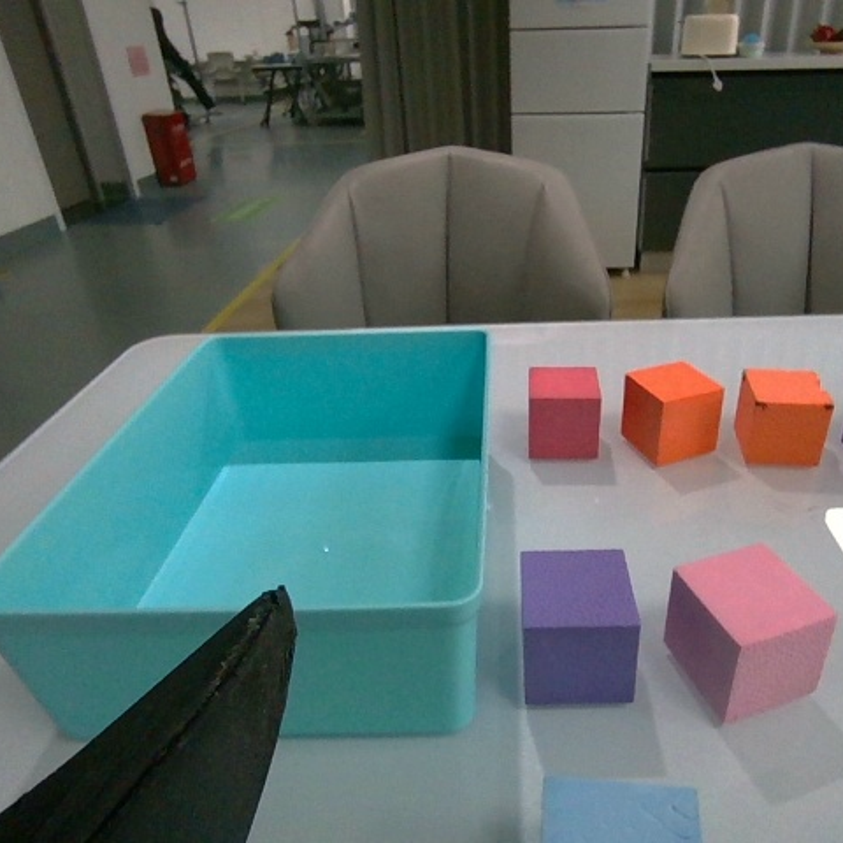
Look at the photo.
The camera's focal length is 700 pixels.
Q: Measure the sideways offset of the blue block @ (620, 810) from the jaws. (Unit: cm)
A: That's 3.9 cm right.
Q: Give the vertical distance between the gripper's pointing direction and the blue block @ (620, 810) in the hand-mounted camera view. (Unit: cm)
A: It's 19.0 cm down.
